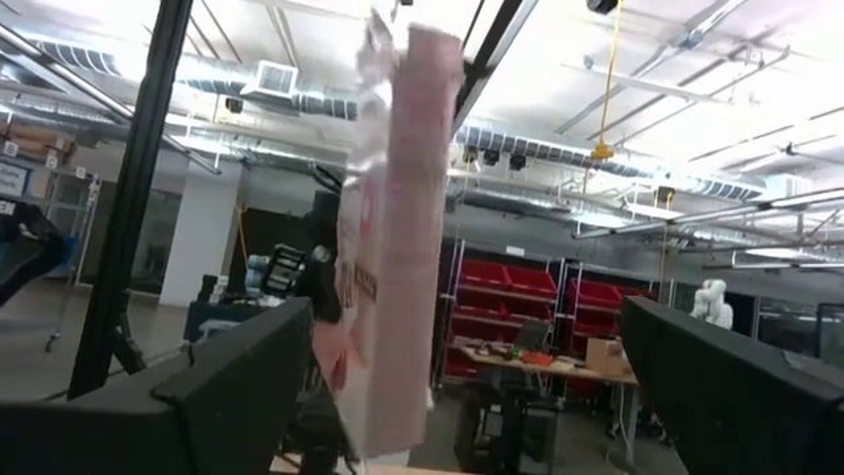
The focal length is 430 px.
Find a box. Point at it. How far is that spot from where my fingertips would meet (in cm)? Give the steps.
Where the fingertips would meet: at (465, 312), depth ≈ 10.9 cm
Box: at (608, 362), depth ≈ 309.6 cm
Ahead = object depth − fingertip depth = 309.6 − 10.9 = 298.7 cm
Right of the fingertips ≈ 133.7 cm
Down from the fingertips ≈ 87.5 cm
Distance = √(ahead² + right² + down²) = √(298.7² + 133.7² + 87.5²) = 338.8 cm
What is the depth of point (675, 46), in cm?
292.0
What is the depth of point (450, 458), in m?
2.848
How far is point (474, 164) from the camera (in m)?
4.949
